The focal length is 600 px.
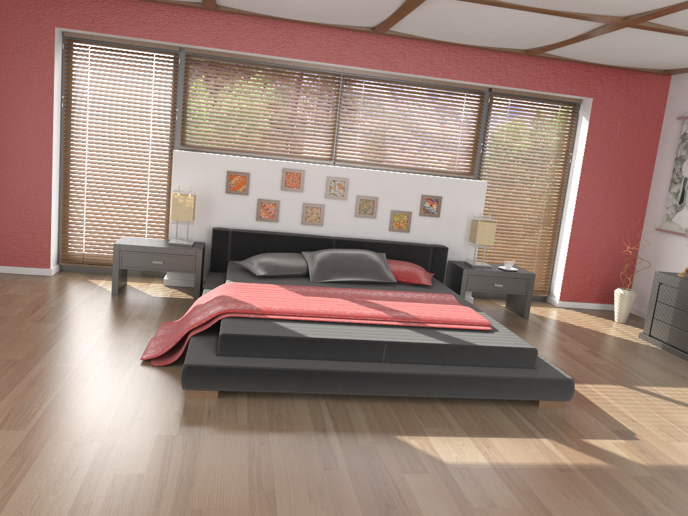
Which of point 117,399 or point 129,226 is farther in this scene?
point 129,226

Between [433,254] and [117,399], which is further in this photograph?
[433,254]

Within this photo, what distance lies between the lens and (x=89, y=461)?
239 centimetres

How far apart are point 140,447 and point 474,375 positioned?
1.77 meters

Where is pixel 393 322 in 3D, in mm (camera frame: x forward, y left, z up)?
(3659, -303, -398)

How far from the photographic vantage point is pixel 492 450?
2.84m

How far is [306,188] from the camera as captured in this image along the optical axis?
540 centimetres

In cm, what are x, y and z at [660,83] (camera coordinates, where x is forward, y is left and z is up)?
(589, -313, 172)

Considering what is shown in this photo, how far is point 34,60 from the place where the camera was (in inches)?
194

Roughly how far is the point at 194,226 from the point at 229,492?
337 cm

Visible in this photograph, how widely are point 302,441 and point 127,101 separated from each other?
380cm

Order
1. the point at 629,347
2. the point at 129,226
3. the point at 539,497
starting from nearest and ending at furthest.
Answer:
the point at 539,497 → the point at 629,347 → the point at 129,226

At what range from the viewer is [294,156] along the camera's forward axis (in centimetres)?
560

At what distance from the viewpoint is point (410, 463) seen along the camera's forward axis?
2.63 m

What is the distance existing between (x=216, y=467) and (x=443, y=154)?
13.7 ft

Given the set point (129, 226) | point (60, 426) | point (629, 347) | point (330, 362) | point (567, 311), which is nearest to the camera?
point (60, 426)

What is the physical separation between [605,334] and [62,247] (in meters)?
4.91

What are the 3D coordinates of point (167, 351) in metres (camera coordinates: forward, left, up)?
(3.65, 1.08, -0.57)

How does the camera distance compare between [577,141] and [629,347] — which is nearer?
[629,347]

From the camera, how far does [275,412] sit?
3002 mm

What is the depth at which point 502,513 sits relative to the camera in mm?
2325

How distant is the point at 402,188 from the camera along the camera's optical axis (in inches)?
218

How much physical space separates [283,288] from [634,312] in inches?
156
